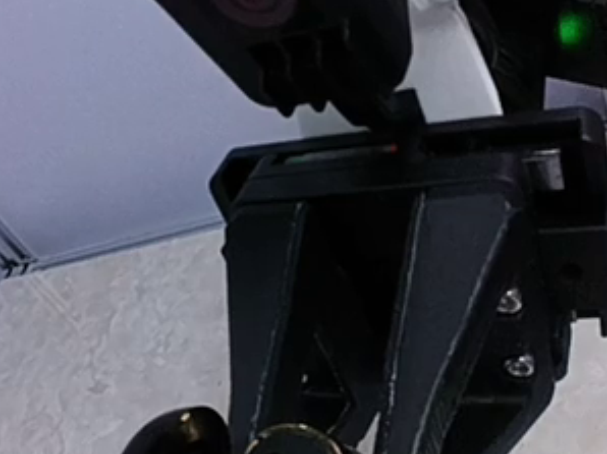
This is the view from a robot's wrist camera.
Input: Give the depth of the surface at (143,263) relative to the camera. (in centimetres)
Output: 71.7 cm.
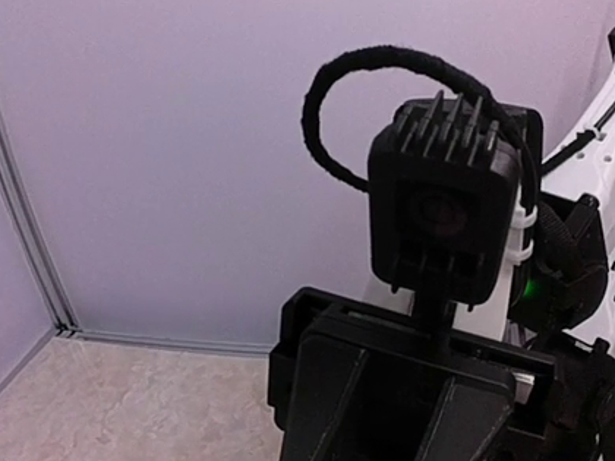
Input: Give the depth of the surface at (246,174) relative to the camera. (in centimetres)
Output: 63.9 cm.
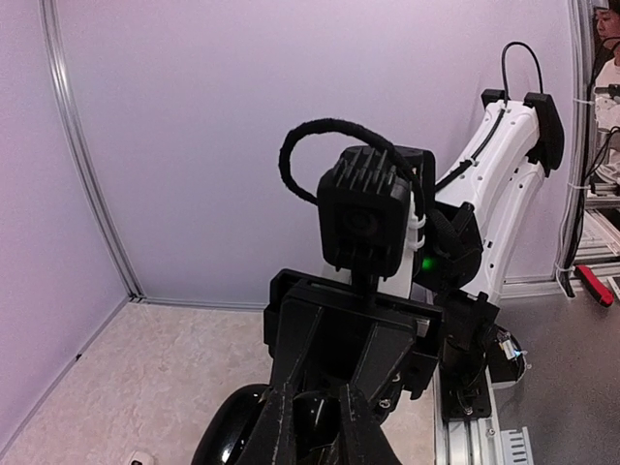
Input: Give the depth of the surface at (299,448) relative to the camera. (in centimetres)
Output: 7.8 cm.
